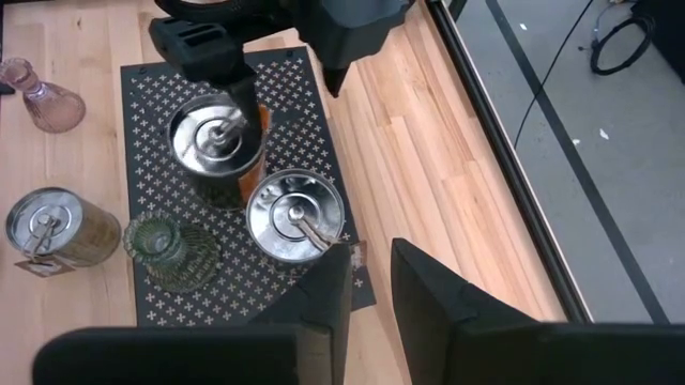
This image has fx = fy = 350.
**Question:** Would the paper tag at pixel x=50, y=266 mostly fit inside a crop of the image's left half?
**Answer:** Yes.

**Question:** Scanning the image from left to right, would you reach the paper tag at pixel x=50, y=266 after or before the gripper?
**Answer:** Before.

